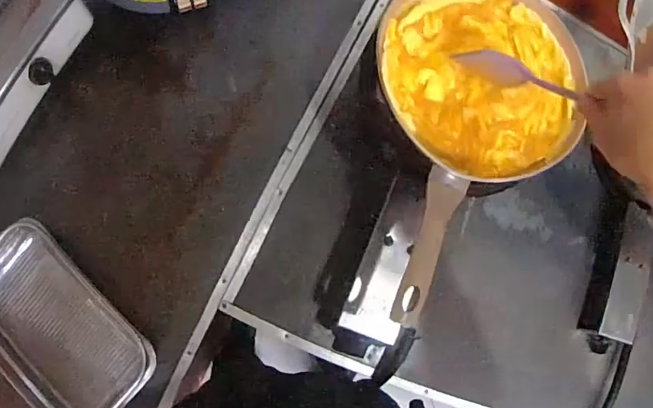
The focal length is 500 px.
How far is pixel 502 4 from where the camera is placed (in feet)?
2.101

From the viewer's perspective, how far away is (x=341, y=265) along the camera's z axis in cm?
75.0

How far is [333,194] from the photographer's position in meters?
0.761

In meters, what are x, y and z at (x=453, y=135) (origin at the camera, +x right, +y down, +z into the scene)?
(0.162, -0.086, 0.614)

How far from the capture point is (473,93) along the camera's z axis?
61.8 cm

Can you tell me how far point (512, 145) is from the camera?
618 millimetres

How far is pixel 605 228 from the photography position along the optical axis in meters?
0.781

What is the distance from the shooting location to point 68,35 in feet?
2.252

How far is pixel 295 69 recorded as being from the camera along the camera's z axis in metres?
0.785

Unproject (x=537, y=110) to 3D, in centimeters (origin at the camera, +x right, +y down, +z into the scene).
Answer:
(29.0, -12.1, 62.9)

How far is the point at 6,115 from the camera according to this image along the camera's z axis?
0.641 m

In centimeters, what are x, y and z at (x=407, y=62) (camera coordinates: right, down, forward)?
(10.5, -18.4, 62.1)
